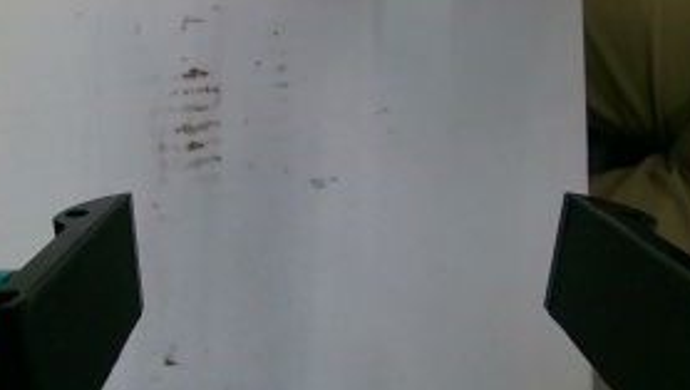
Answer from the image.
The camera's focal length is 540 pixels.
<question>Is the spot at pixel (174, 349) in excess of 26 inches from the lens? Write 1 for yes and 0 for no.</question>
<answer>0</answer>
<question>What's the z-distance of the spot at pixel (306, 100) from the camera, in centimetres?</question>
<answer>33.6 centimetres</answer>
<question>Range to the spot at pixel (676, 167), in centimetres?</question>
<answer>50.1 centimetres</answer>
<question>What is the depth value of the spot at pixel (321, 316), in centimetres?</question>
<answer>33.2 centimetres</answer>
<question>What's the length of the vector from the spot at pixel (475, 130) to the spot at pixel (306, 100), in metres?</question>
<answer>0.105 metres</answer>
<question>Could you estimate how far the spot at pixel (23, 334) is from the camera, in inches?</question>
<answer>2.6 inches</answer>
